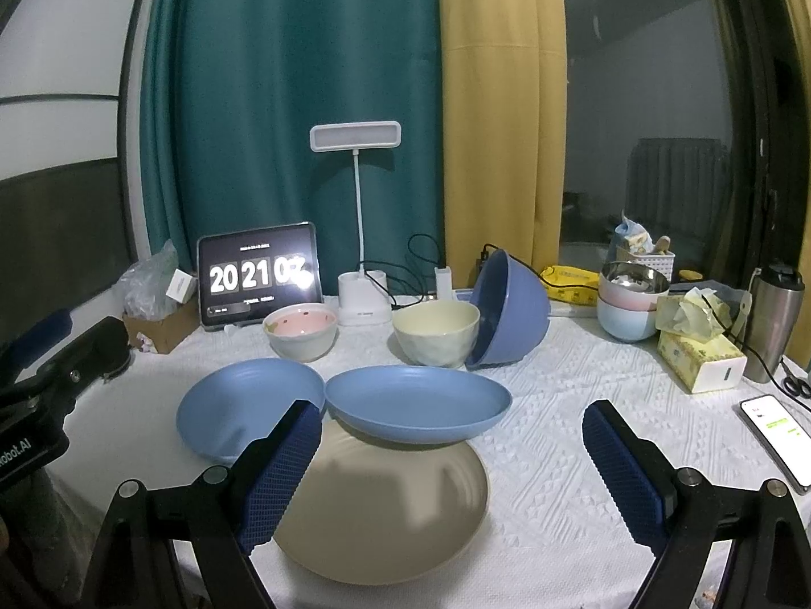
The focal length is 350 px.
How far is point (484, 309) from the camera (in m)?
0.538
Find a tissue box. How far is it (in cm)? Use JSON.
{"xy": [707, 366], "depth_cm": 34.9}
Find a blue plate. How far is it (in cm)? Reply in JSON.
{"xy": [238, 402], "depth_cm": 37.3}
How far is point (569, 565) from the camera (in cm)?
20.0
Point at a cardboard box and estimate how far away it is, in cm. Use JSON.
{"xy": [166, 333], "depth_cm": 45.7}
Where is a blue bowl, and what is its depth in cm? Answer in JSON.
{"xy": [511, 297], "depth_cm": 40.2}
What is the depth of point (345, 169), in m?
0.592
